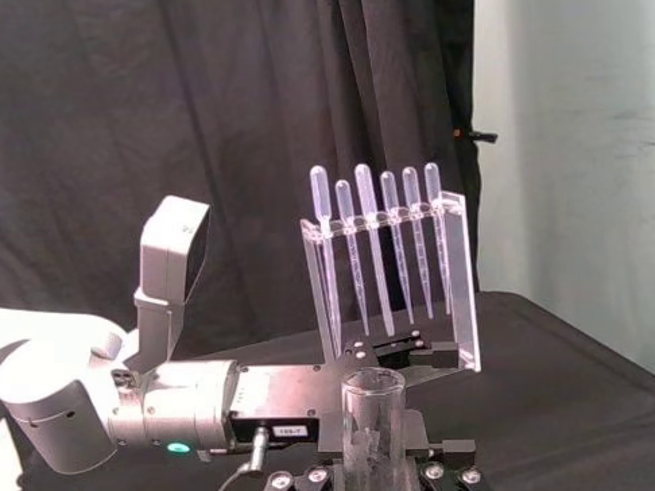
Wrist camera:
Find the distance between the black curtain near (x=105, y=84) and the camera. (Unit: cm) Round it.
112
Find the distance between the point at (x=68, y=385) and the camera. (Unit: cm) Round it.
33
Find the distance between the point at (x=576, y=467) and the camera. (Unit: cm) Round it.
41
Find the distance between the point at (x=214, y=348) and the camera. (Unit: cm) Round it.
129
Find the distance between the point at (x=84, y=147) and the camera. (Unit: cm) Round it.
116
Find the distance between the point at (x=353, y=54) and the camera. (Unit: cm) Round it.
92
